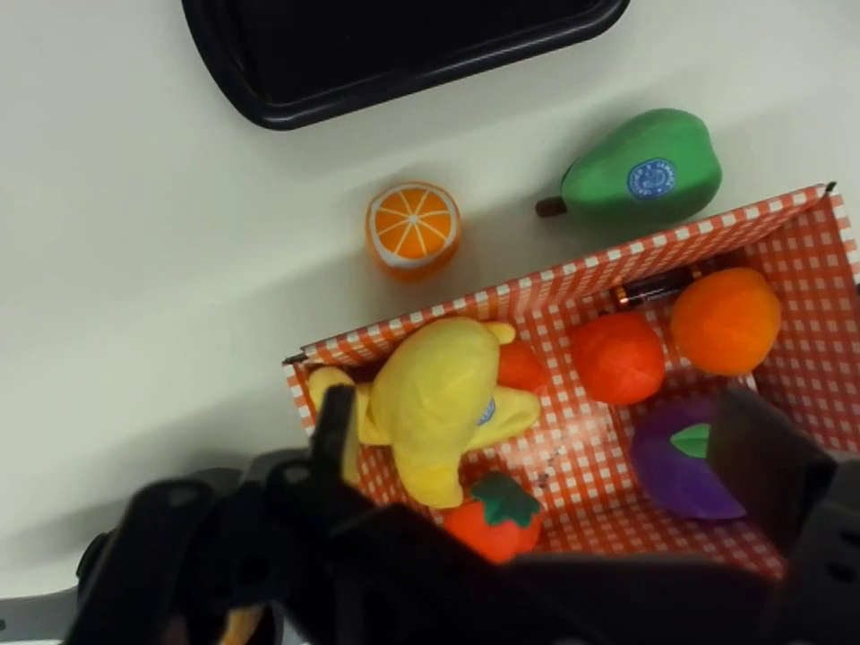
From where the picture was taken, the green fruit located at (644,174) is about 34 cm away.
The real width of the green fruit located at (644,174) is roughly 7 cm.
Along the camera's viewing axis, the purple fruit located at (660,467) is 35 cm out.
